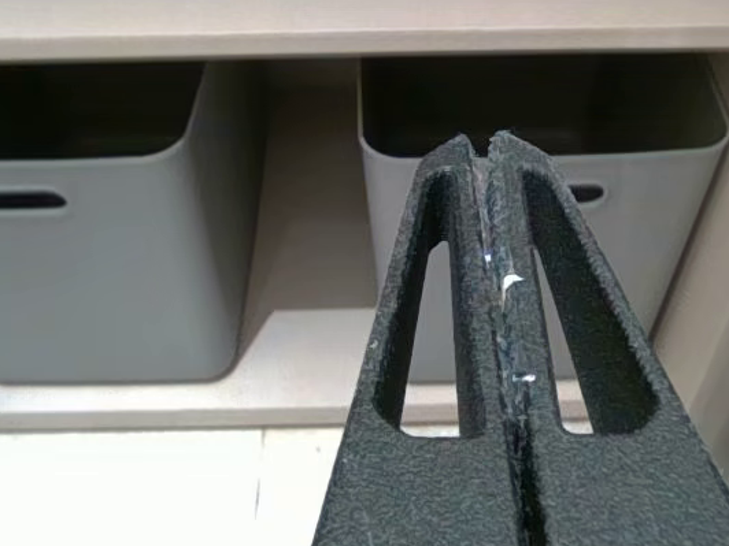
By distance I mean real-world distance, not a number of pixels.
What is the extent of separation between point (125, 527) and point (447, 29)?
0.534 metres

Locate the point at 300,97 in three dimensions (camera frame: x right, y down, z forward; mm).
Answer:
(-80, -216, 1072)

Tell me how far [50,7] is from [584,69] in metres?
0.528

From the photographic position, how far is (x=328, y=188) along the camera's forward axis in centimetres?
98.6

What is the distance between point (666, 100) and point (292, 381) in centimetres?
42.2

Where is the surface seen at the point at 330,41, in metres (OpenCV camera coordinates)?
(-0.021, -0.136, 0.508)

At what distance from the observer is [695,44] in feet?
1.665

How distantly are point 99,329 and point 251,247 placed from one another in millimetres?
195

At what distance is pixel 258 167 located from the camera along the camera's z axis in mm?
948

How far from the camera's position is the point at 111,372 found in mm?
823

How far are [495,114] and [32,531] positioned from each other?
22.36 inches

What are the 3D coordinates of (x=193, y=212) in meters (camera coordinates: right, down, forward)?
(-0.127, -0.046, 0.659)

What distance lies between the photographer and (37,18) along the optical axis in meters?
0.518

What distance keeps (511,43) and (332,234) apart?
0.464 meters

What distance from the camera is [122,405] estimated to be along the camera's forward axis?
32.97 inches

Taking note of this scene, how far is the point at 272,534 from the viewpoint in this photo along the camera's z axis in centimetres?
79.6

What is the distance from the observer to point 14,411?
83.5 centimetres

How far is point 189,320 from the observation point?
75.9cm

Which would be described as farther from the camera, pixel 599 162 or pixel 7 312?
pixel 7 312
